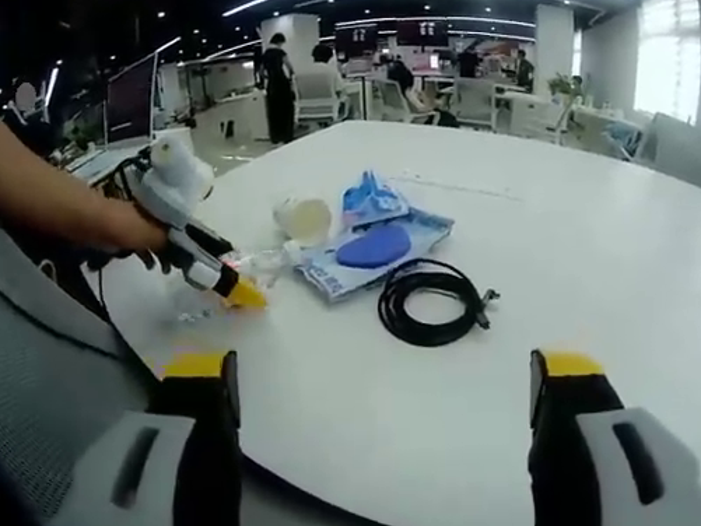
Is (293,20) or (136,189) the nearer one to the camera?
(136,189)

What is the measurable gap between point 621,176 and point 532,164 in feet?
1.118

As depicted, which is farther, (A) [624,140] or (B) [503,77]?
(B) [503,77]

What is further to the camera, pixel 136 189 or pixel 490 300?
pixel 490 300

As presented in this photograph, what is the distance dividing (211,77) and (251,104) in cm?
191.9

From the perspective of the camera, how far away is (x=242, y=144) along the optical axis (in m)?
4.097

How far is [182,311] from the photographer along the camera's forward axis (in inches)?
13.13

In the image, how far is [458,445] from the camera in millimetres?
189

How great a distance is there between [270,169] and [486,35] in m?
5.729

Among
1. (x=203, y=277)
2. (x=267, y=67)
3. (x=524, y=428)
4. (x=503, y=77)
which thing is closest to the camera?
(x=524, y=428)

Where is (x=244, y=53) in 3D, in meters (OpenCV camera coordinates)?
(-2.336, -4.149, 4.652)

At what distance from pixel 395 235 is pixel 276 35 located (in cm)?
375.6

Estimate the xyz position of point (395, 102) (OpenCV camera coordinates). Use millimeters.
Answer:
(374, -1408, 2310)

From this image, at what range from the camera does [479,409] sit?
211 millimetres

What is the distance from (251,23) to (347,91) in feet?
11.729

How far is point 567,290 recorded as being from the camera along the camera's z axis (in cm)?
29.9

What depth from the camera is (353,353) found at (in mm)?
278

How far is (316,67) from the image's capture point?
258.3 cm

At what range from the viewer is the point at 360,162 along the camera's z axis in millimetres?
727

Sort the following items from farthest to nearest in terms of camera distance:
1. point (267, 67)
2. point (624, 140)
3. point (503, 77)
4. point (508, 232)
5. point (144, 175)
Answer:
point (503, 77)
point (267, 67)
point (624, 140)
point (508, 232)
point (144, 175)

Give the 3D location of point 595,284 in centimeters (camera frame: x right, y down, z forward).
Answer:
(32.3, 4.1, 29.5)

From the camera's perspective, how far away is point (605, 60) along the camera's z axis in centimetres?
256.6

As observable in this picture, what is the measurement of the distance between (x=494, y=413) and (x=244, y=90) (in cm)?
635.1
